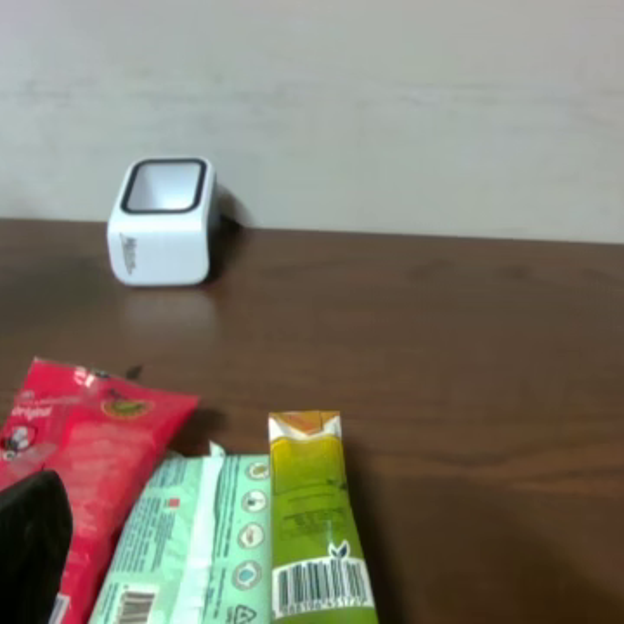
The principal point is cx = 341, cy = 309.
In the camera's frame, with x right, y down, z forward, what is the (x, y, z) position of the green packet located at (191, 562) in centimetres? -6.6, 11.2, 24.8
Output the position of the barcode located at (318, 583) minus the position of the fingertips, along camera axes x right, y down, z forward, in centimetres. -0.8, 6.3, 10.5
